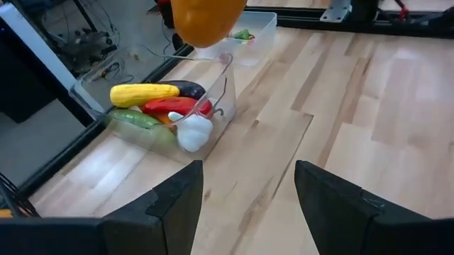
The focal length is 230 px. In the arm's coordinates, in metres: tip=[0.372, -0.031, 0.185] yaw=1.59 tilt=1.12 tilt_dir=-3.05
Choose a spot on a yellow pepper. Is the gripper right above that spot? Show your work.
Yellow pepper: at (142, 93)
Where the gripper would land: below the image
Error right in the image: about -0.185 m
Error up in the image: about 0.264 m
Image right, in the arm's axes = (cos(yaw), sin(yaw)) = (cos(1.59), sin(1.59)) = (-0.019, 1.000)
Image up, in the arm's axes = (-sin(yaw), cos(yaw)) = (-1.000, -0.019)
Move = error right * image right + error up * image up = -0.185 * (-0.019, 1.000) + 0.264 * (-1.000, -0.019) = (-0.260, -0.190) m
New position = tip + move = (0.372, -0.031) + (-0.260, -0.190) = (0.112, -0.221) m
Distance to move = sqrt((-0.260)^2 + (-0.190)^2) = 0.322 m
Lined up (within 0.02 m)? 0.322 >= 0.02, so no
